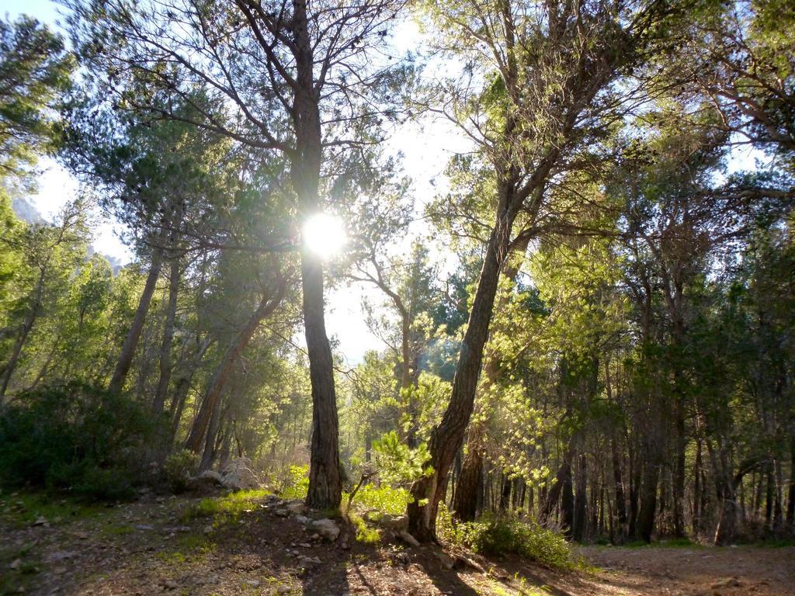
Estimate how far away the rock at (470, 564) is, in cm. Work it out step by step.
Edges: (454, 563), (485, 569)
Real size ~ 36.1 cm
Apparent size = sqrt((485 - 454)**2 + (569 - 563)**2) = 32 px
Focal length ~ 500 px
Distance from the camera = focal length * real size / apparent size = 500 * 36.1 / 32 = 564.1 cm
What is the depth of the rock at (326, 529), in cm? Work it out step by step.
Edges: (310, 523), (339, 533)
Real size ~ 33.7 cm
Apparent size = sqrt((339 - 310)**2 + (533 - 523)**2) = 31 px
Distance from the camera = focal length * real size / apparent size = 500 * 33.7 / 31 = 543.5 cm
